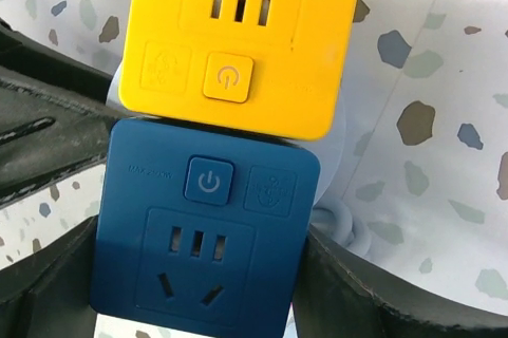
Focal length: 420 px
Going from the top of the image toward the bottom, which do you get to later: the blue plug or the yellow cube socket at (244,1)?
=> The blue plug.
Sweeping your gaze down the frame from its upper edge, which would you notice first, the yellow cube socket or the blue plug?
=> The yellow cube socket.
